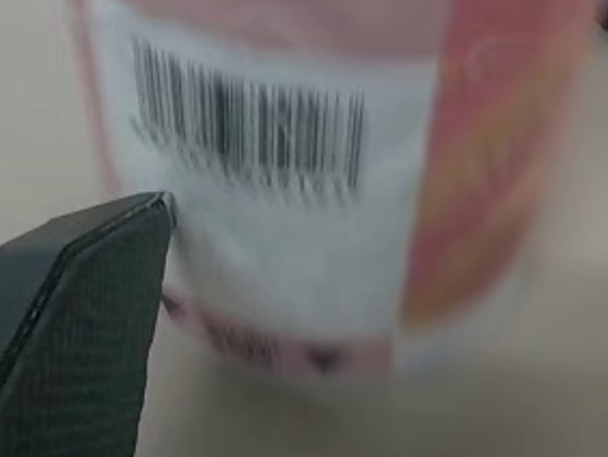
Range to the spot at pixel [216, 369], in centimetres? 12.0
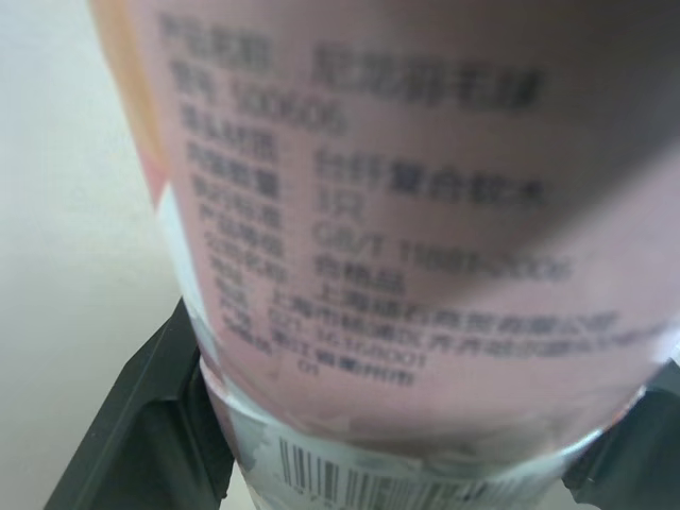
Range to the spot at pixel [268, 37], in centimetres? 3.5
